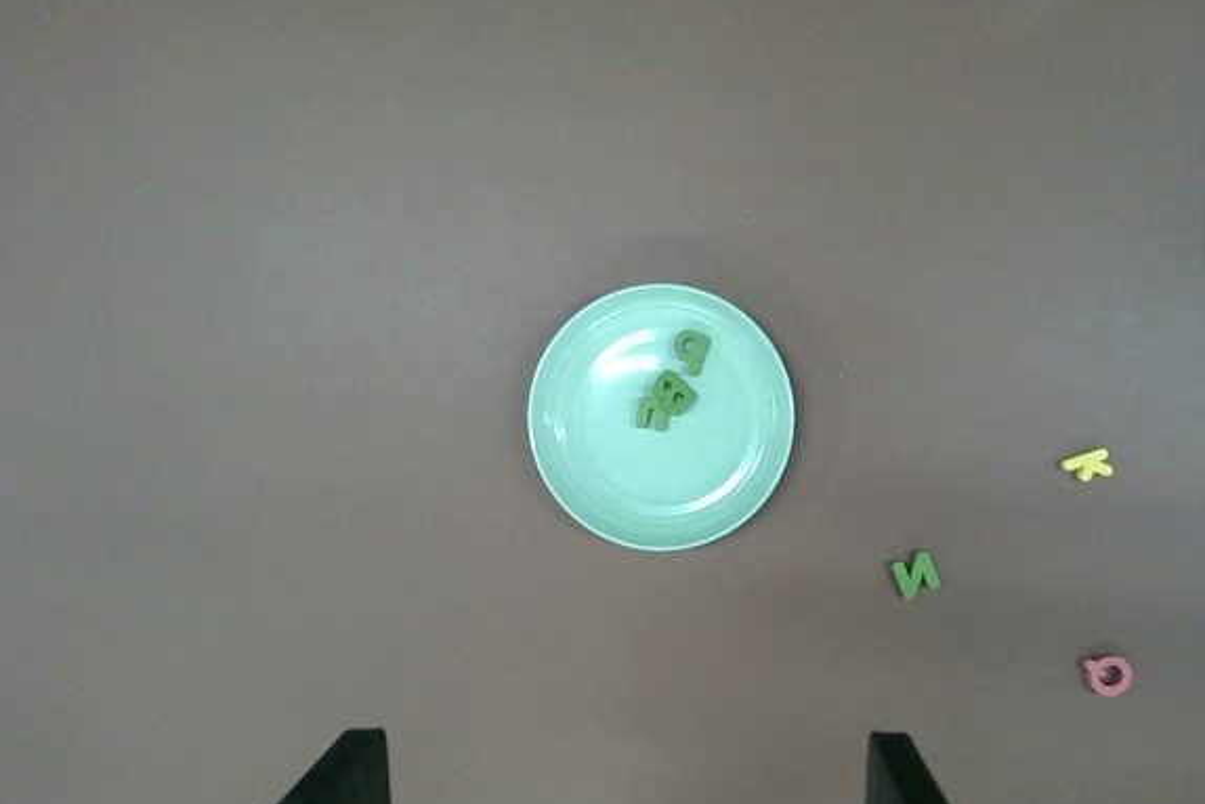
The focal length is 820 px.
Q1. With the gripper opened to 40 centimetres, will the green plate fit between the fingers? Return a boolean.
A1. true

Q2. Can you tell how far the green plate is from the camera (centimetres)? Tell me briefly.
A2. The green plate is at a depth of 63.8 centimetres.

